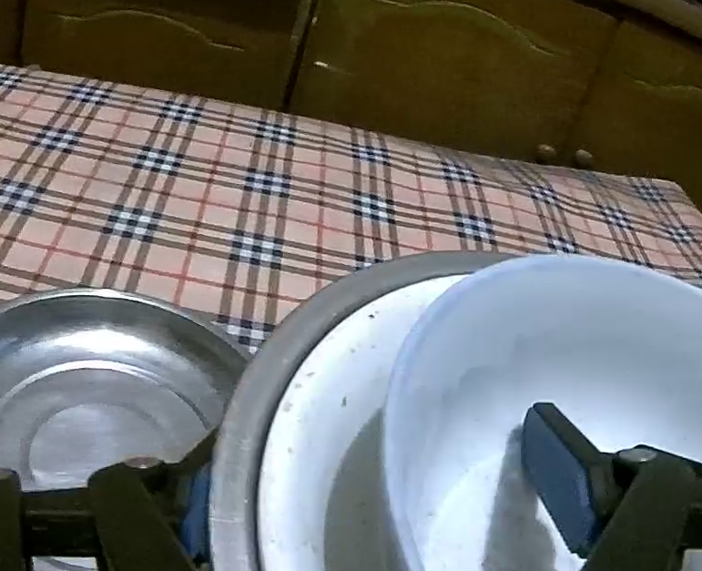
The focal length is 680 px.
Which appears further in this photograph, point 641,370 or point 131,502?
point 641,370

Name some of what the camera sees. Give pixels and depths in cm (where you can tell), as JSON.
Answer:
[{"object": "checked tablecloth", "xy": [143, 198], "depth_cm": 54.7}, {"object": "steel plate", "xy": [79, 399], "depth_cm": 37.4}, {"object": "grey metal basin", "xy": [252, 381]}, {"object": "white bowl", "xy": [625, 381], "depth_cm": 16.3}, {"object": "white dish", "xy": [325, 435], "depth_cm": 12.2}]

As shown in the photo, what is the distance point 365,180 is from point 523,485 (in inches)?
21.30

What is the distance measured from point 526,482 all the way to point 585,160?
85.7 cm

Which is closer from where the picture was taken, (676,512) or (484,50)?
(676,512)

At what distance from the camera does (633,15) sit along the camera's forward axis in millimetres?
793

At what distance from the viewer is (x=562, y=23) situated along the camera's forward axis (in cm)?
80.6

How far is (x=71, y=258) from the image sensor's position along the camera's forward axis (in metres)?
0.47

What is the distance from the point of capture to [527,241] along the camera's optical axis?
2.173 feet

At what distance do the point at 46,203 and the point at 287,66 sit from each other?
439mm

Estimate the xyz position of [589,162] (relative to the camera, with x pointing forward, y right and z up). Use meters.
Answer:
(0.923, 0.340, 0.176)

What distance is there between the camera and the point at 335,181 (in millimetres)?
650

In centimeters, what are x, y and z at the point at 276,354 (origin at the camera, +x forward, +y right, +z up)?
(13.0, -1.4, -1.3)

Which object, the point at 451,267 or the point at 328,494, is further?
the point at 451,267

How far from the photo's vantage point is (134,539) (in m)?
0.08

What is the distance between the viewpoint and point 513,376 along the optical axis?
15.2 centimetres

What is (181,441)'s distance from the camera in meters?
0.38

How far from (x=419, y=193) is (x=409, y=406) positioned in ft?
1.87
